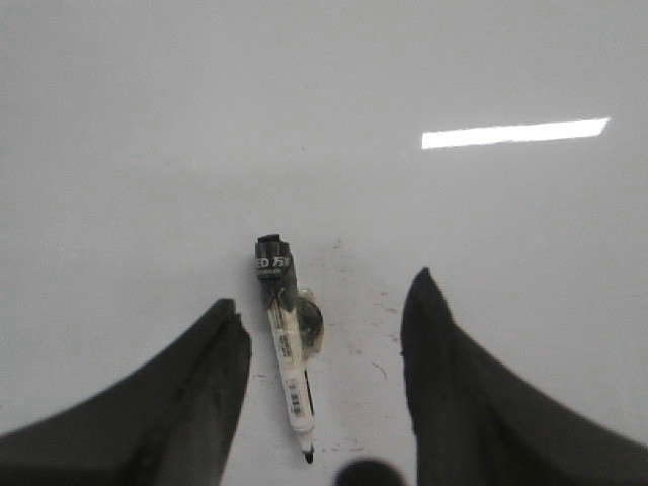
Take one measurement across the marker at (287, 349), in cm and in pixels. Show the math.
Real span ≈ 13.2 cm
Edges: (270, 235), (304, 455)
Span in the image = √((304 − 270)² + (455 − 235)²) = 223 px
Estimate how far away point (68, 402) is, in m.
0.324
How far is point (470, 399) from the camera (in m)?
0.083
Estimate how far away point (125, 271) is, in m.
0.308
